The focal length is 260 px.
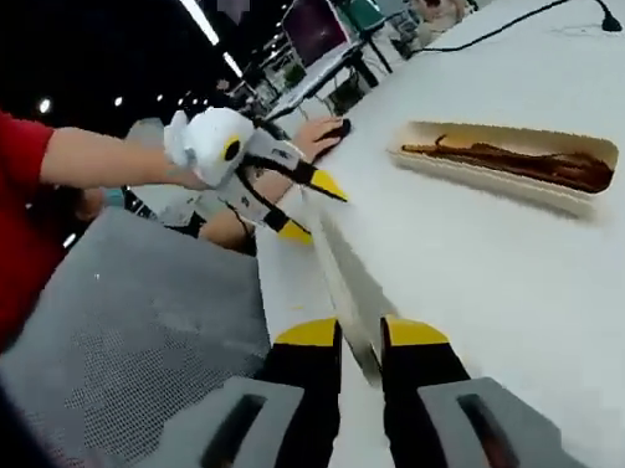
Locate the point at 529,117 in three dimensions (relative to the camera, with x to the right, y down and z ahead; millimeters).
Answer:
(198, -104, 162)

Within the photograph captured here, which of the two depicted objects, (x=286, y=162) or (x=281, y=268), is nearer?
(x=286, y=162)

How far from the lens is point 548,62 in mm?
166

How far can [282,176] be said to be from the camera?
50.0 centimetres

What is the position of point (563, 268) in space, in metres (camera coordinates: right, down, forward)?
(0.132, 0.025, 0.093)

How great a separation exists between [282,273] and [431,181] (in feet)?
0.688

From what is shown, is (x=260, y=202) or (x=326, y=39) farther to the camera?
(x=326, y=39)

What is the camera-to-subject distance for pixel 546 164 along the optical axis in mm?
120

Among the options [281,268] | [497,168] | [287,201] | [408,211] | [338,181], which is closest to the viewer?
[497,168]

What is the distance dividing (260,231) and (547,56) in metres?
0.555

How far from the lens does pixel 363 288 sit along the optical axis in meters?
0.212

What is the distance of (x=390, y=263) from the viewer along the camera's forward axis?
0.205m

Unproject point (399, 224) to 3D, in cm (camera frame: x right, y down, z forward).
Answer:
(7.7, -0.8, 22.4)

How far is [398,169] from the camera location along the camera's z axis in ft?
0.914

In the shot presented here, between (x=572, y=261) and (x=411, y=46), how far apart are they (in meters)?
2.976

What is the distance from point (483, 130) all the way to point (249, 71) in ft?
15.234

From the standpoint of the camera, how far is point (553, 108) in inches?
5.56

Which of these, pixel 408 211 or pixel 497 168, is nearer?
pixel 497 168

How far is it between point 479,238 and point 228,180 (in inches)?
9.95

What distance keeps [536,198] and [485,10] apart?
83.0 centimetres

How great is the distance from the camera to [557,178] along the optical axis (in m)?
0.107

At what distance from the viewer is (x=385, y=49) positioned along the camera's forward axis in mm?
1746

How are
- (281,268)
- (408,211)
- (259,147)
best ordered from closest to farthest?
(408,211), (259,147), (281,268)
